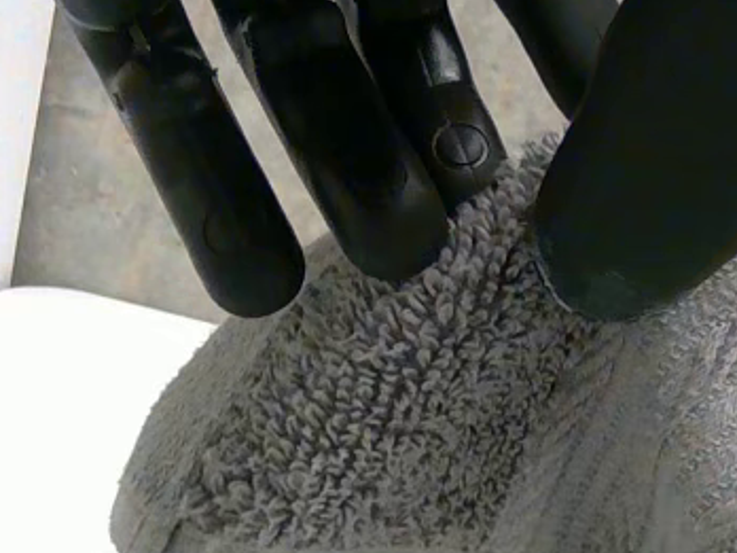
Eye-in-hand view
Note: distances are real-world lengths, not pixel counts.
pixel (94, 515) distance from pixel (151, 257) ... 32.6 centimetres
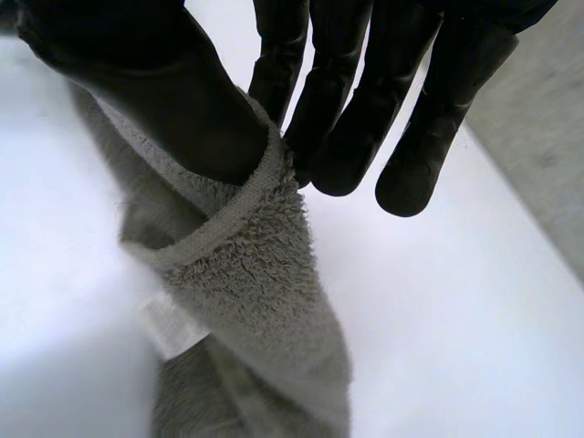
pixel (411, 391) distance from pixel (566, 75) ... 55.2 centimetres
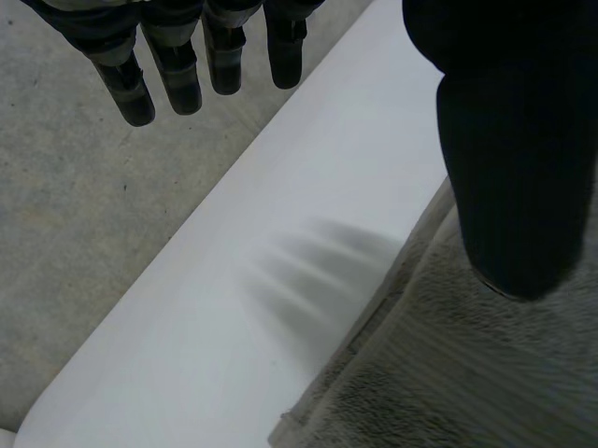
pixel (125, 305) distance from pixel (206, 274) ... 19.5 centimetres
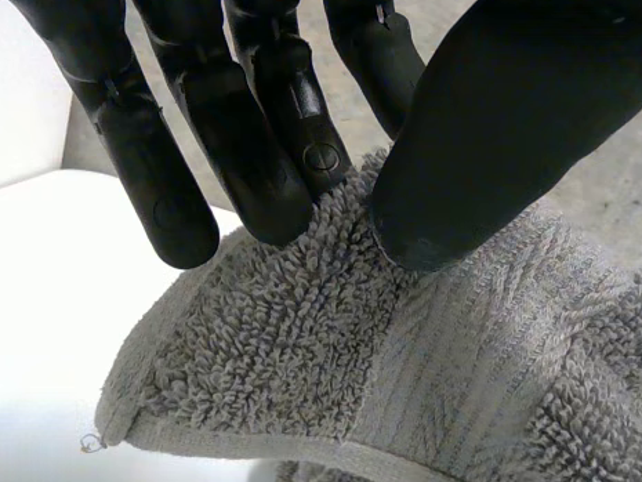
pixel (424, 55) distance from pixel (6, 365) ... 52.6 centimetres
